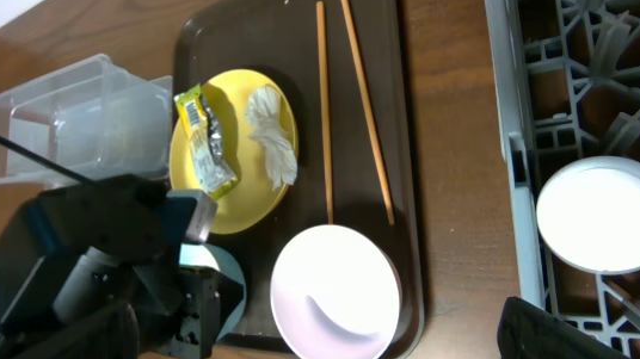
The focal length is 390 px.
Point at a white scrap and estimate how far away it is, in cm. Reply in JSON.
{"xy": [269, 131], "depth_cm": 38.7}
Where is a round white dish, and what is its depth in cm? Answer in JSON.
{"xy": [609, 212], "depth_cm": 18.5}
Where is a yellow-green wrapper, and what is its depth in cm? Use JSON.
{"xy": [204, 140], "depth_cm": 43.2}
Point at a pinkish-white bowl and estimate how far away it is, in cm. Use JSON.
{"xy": [334, 297], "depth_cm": 36.0}
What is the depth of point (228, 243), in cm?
44.0
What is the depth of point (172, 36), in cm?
53.1
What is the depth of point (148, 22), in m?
0.564
